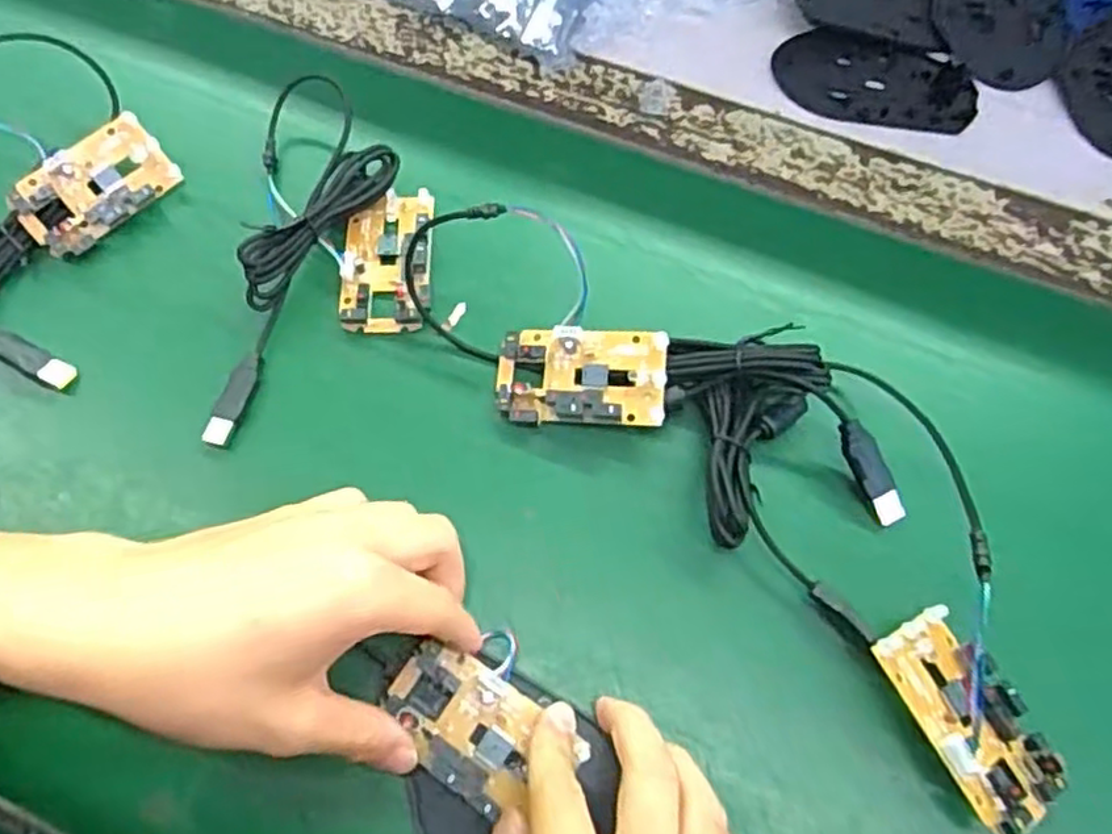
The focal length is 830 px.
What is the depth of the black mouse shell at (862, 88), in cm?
47.1
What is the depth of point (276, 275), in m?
0.40
